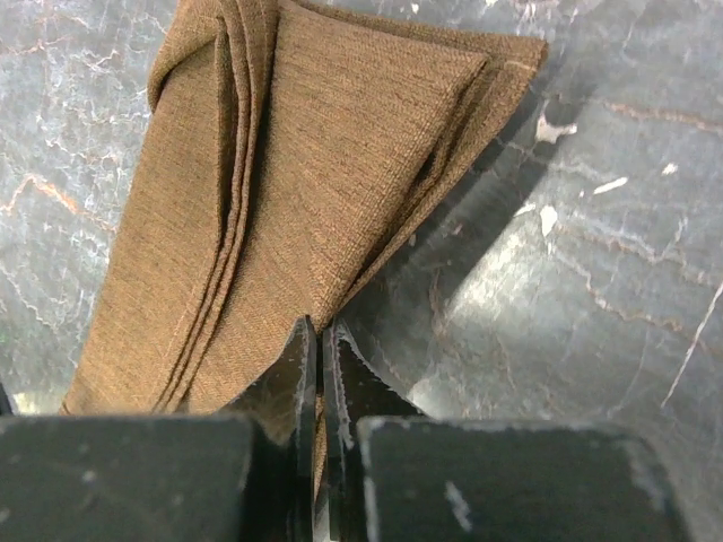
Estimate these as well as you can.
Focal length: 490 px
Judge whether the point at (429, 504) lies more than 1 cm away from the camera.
yes

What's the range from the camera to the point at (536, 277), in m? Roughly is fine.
~0.14 m

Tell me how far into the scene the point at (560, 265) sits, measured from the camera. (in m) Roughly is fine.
~0.14 m

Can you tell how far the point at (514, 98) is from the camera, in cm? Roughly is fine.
~13 cm

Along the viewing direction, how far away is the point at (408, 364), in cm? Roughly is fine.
~16 cm

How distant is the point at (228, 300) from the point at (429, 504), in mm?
~180 mm

